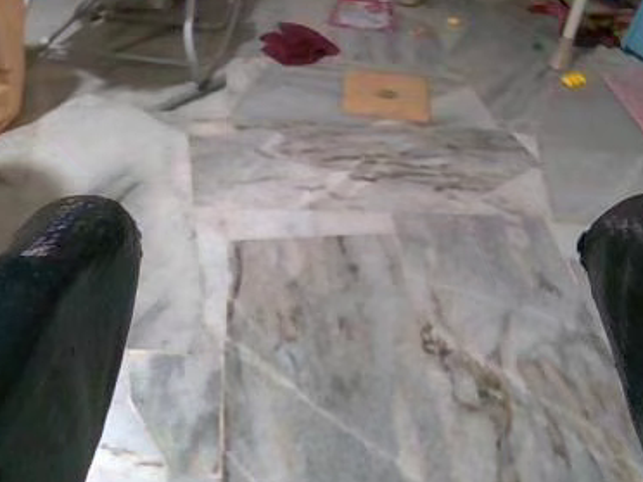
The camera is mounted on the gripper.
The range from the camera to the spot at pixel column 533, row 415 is 1030 mm.
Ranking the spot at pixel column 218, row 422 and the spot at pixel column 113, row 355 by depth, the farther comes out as the spot at pixel column 218, row 422.
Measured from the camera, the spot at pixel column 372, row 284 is 1188 mm away.
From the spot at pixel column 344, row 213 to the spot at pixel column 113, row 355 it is 1227 mm.
